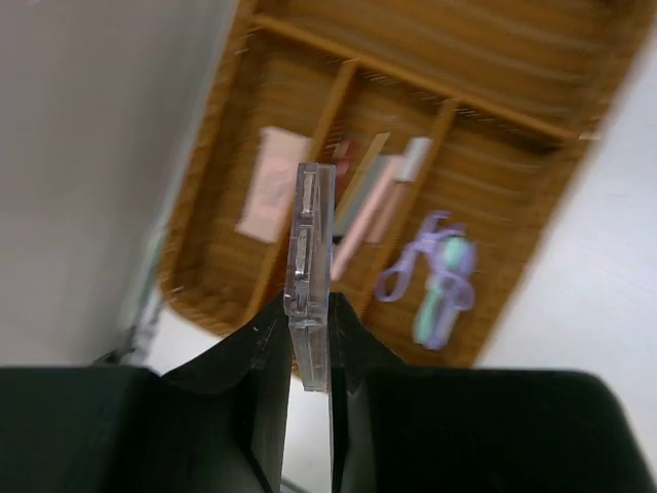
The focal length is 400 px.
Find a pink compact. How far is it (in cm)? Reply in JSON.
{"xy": [272, 184], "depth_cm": 38.3}
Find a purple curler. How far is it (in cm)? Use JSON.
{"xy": [436, 278], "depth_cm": 36.5}
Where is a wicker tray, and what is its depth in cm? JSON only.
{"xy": [210, 220], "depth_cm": 40.7}
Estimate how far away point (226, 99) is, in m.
0.354
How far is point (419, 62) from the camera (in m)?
0.348
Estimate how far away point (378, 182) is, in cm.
36.8
